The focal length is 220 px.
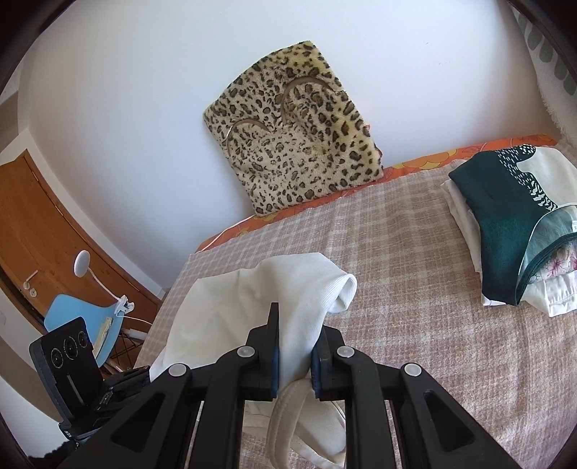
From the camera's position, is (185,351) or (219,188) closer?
(185,351)

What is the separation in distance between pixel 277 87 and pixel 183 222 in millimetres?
740

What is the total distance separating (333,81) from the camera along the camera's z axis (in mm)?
339

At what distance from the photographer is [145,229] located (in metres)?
1.08

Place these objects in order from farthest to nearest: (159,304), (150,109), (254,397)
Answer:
(159,304)
(150,109)
(254,397)

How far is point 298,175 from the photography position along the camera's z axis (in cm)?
50.4

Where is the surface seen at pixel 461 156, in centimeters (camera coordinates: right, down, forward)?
(34.8, -19.2, 32.2)

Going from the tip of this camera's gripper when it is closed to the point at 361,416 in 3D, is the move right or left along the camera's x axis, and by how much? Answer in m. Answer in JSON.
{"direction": "right", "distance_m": 0.018}

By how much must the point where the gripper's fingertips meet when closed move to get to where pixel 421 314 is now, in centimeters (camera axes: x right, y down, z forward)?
(13.9, 3.2, 7.3)

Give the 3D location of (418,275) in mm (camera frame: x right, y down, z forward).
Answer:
(153, 29, 235)

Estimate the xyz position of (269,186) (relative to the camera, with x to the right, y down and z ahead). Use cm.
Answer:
(-5.4, -16.7, 55.5)

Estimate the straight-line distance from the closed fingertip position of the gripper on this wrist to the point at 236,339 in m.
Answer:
0.06

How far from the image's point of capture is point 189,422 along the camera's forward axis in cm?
5.0

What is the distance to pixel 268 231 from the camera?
53.7 centimetres

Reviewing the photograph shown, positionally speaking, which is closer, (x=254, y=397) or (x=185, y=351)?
(x=254, y=397)

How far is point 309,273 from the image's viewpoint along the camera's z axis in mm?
110

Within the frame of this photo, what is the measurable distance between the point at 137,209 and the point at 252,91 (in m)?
0.92

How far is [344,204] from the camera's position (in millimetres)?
427

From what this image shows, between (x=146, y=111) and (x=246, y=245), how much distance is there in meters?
0.60

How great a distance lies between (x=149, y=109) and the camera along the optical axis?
52.1 cm

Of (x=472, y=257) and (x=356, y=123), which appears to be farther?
(x=356, y=123)

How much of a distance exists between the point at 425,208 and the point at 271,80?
0.41m

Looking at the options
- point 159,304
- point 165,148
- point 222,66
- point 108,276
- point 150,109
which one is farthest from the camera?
point 159,304

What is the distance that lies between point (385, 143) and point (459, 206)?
0.33 metres

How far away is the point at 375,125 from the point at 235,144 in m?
0.36

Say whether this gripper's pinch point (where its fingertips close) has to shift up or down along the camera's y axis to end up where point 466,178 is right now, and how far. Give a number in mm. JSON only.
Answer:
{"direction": "up", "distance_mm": 125}

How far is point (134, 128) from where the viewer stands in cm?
58.5
